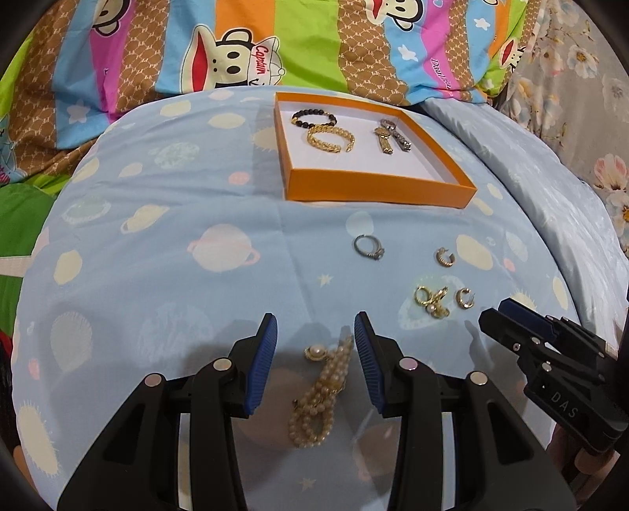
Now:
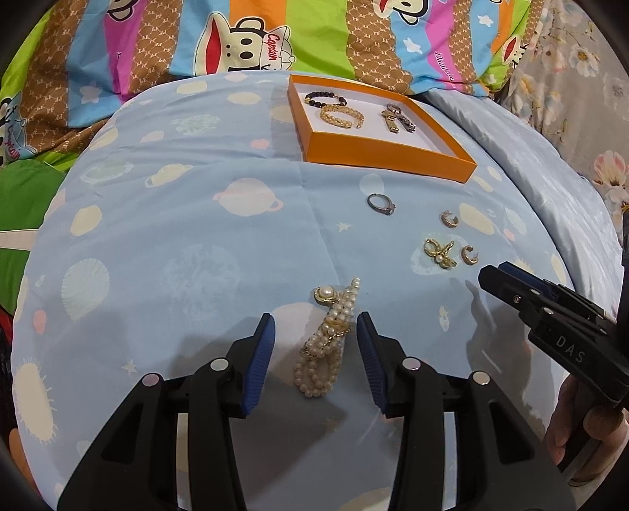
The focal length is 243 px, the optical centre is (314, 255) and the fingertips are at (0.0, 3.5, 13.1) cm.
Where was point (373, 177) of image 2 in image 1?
[361, 215]
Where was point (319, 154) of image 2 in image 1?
[300, 192]
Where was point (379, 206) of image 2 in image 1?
[366, 251]
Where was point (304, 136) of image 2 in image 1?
[285, 168]
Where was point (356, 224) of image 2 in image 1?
[340, 275]
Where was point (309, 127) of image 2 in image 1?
[289, 162]
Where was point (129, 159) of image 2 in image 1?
[107, 197]
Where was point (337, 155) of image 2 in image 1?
[320, 191]
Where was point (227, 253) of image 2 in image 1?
[201, 314]
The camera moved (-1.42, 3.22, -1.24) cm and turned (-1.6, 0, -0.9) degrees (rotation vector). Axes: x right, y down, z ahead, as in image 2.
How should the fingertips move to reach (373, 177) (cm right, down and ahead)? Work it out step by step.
Match in image 1: (361, 215)
Lens distortion: too large to triangulate
Depth by eye ≈ 21.1 cm
Right of the camera ≈ 5.5 cm
Down from the camera ≈ -7.2 cm
Offset = (right, down, depth) − fingertips = (5.5, -7.2, 21.1) − (0.0, 3.5, 13.1) = (5.5, -10.7, 8.0) cm
Between the fingers? no
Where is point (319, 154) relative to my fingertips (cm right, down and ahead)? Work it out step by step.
Match in image 1: (300, 192)
Lens distortion: too large to triangulate
Depth by eye ≈ 19.9 cm
Right of the camera ≈ 0.4 cm
Down from the camera ≈ -8.8 cm
Offset = (right, down, depth) − fingertips = (0.4, -8.8, 19.9) − (0.0, 3.5, 13.1) = (0.4, -12.3, 6.8) cm
Between the fingers? no
